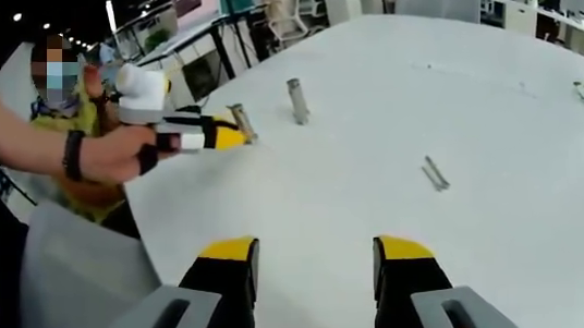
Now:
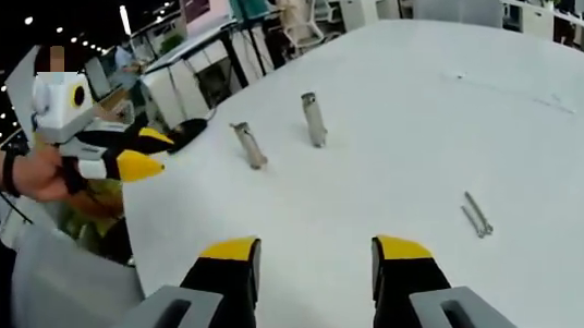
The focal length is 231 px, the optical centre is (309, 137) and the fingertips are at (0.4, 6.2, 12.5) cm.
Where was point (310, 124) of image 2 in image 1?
[294, 106]
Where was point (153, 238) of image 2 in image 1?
[158, 214]
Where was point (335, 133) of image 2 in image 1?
[317, 114]
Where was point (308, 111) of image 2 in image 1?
[293, 94]
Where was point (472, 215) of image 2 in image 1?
[430, 173]
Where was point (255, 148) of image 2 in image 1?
[247, 126]
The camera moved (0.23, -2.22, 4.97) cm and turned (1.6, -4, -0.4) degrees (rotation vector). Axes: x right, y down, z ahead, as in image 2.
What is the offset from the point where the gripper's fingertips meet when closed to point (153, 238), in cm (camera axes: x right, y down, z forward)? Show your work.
Same point in image 1: (158, 214)
Lens distortion: too large to triangulate
Depth by eye ≈ 23.9 cm
Right of the camera ≈ -21.3 cm
Down from the camera ≈ 13.7 cm
From the fingertips = (right, down, depth) - fingertips = (-21.3, 13.7, 23.9) - (0.4, 6.2, 12.5) = (-21.7, 7.5, 11.4) cm
If I closed now, would that point be between the fingertips? no
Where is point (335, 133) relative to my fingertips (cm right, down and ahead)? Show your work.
Same point in image 1: (317, 114)
Lens distortion: too large to triangulate
Depth by eye ≈ 32.8 cm
Right of the camera = (x - centre x) * depth / focal length = (335 - 309) * 32.8 / 231 = 3.7 cm
Down from the camera = (y - centre y) * depth / focal length = (133 - 137) * 32.8 / 231 = -0.6 cm
From the fingertips = (right, down, depth) - fingertips = (3.7, -0.6, 32.8) - (0.4, 6.2, 12.5) = (3.3, -6.8, 20.3) cm
If I closed now, would that point be between the fingertips? no
